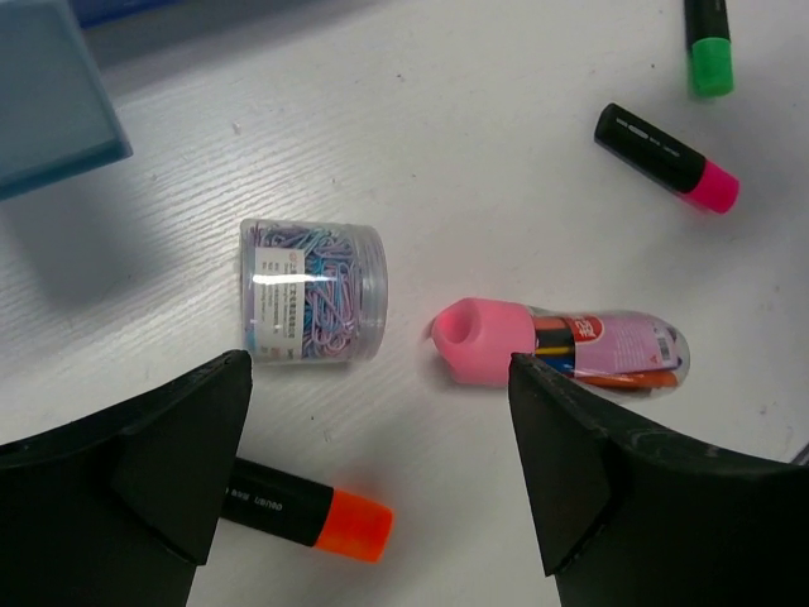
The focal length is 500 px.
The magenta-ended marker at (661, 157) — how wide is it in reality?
Around 2.6 cm across.
